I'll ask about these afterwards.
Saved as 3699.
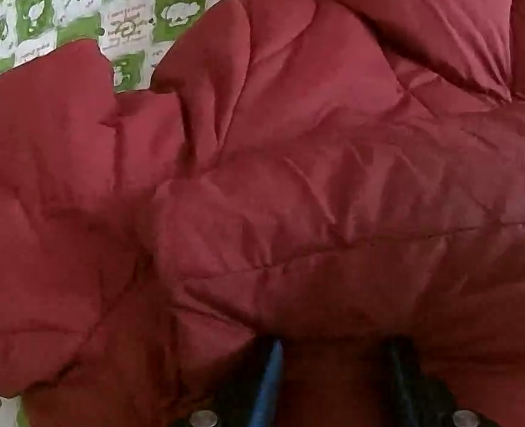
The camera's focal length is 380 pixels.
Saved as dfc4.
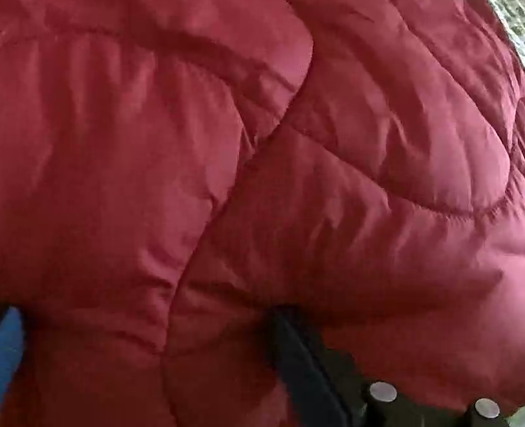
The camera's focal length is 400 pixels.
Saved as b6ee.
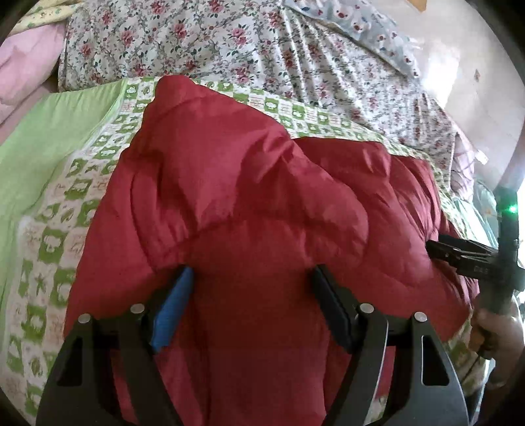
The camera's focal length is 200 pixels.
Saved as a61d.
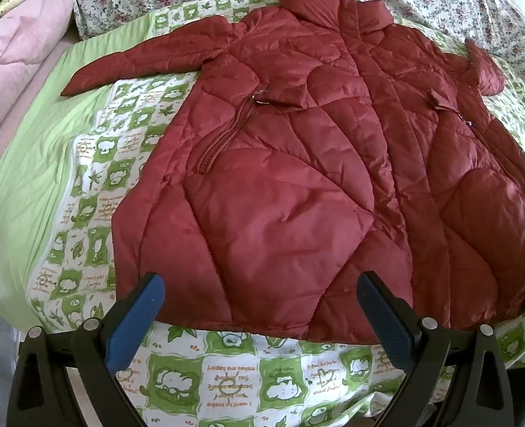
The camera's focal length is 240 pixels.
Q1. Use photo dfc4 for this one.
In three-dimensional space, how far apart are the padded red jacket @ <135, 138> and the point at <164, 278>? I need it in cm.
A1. 4 centimeters

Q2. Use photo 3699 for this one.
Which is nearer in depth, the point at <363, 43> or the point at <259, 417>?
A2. the point at <259, 417>

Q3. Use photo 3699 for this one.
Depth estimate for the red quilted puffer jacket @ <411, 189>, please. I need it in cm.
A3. 10 centimeters

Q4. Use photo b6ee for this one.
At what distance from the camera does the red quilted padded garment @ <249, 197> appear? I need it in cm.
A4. 13 centimeters

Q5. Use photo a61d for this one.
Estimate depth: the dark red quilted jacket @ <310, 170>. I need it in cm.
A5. 19 centimeters

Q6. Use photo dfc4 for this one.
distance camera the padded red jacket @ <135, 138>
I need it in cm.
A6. 10 centimeters

